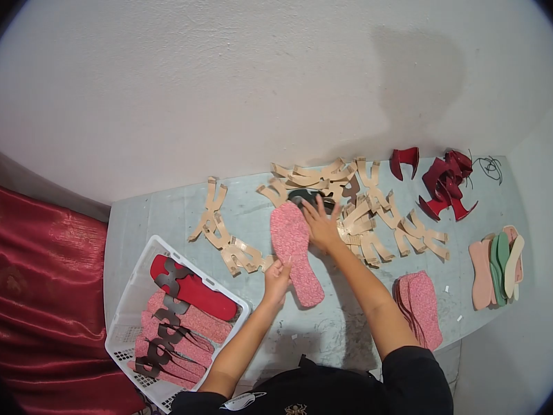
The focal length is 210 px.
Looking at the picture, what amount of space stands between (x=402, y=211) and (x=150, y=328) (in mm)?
853

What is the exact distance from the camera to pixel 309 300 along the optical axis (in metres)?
0.457

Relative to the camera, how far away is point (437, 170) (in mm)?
560

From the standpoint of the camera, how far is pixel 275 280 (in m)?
0.441

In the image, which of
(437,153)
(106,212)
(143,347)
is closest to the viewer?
(143,347)

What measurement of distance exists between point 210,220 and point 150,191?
0.332 metres

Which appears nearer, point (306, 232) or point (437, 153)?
point (306, 232)

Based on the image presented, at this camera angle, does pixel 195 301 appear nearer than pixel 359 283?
No

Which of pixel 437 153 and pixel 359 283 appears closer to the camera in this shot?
pixel 359 283

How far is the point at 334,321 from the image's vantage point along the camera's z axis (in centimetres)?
53.0

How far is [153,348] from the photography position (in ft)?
1.467

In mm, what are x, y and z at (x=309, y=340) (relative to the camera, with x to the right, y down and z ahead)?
(92, 379, 521)

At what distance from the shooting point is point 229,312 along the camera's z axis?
0.455m

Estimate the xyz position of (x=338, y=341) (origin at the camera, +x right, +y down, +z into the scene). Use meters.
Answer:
(0.176, 0.384, 0.508)

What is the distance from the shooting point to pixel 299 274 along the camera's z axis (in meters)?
0.469

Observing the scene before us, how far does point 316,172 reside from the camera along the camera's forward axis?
26.79 inches

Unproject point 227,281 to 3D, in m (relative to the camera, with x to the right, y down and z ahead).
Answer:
(-0.151, 0.227, 0.620)

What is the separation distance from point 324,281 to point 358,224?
19.7 centimetres

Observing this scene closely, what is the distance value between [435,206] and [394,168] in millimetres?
201

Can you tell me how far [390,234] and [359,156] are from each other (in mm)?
266

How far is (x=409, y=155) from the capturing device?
613mm

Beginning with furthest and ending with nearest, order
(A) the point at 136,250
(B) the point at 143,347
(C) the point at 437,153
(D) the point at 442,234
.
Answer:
(A) the point at 136,250 → (C) the point at 437,153 → (D) the point at 442,234 → (B) the point at 143,347

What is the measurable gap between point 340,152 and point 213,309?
572 millimetres
